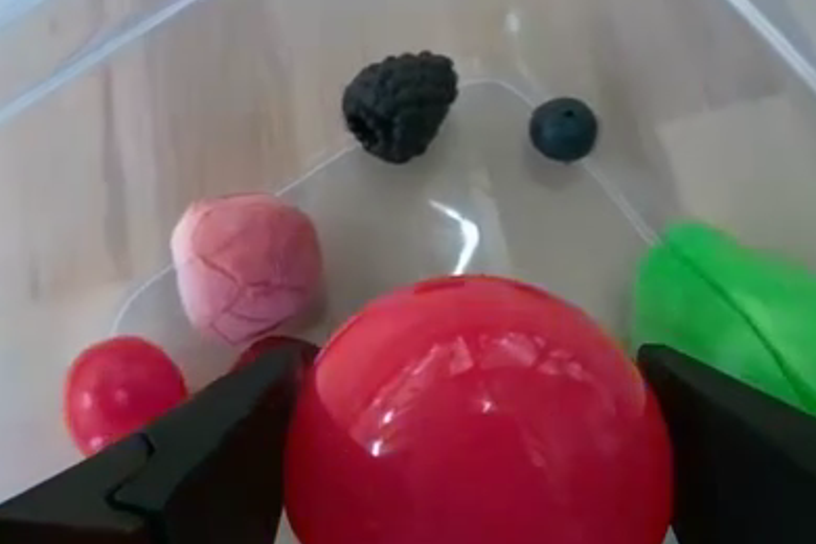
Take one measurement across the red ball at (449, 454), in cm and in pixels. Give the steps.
Real span ≈ 5.0 cm
Edge pixels: (285, 454), (672, 454)
Span in the image = 672 − 285 = 387 px
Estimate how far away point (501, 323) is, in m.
0.085
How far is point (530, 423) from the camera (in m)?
0.078
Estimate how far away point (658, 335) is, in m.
0.135
